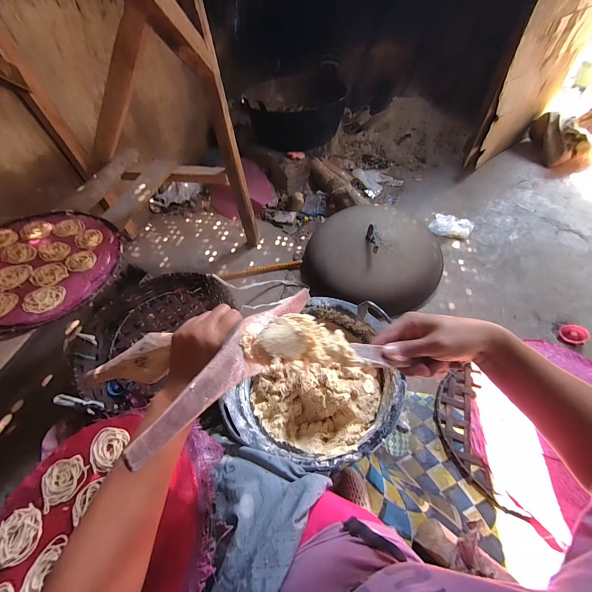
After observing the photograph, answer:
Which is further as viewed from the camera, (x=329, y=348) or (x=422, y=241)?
(x=422, y=241)

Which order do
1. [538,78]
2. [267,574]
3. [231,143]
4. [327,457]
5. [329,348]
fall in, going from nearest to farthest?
[329,348] → [267,574] → [327,457] → [231,143] → [538,78]

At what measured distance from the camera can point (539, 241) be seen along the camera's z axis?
1.029 metres

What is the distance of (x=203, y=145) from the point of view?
170.5 cm

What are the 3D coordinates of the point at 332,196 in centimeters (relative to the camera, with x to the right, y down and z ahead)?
(18.0, -49.7, 129.6)

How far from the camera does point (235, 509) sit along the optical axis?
44.0 centimetres

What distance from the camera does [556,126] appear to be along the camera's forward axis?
1.313 meters

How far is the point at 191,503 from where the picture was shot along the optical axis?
393 millimetres

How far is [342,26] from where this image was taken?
1.433 meters

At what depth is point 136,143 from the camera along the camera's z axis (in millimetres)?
1292

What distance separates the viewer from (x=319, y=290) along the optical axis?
0.947 metres

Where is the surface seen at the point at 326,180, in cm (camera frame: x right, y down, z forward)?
(15.4, -57.6, 130.5)

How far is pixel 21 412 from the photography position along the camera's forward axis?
835 millimetres

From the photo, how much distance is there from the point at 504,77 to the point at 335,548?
1607 millimetres

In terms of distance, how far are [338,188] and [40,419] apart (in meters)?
1.427

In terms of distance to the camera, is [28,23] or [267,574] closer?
[267,574]

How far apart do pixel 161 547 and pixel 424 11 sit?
221.1cm

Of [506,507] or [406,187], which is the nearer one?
[506,507]

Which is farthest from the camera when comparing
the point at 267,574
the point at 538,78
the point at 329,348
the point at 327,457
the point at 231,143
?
the point at 538,78

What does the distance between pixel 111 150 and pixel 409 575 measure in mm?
1273

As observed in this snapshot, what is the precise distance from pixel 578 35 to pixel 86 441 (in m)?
2.288

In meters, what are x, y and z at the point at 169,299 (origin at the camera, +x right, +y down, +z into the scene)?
(-0.428, 0.013, 0.886)

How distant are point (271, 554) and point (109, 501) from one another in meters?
0.265
